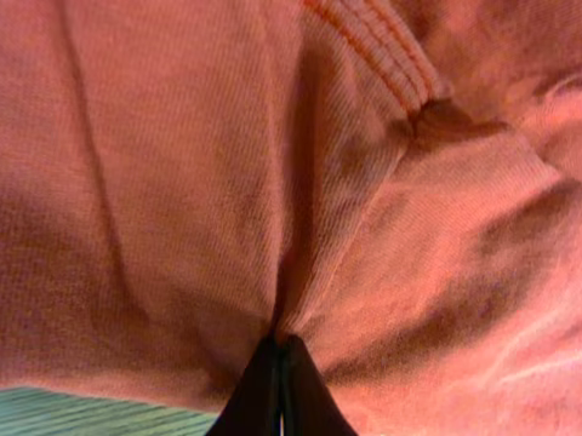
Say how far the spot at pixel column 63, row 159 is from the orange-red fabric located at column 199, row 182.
2.5 cm
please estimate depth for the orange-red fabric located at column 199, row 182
8.1 cm
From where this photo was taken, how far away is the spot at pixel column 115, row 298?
8.0 cm
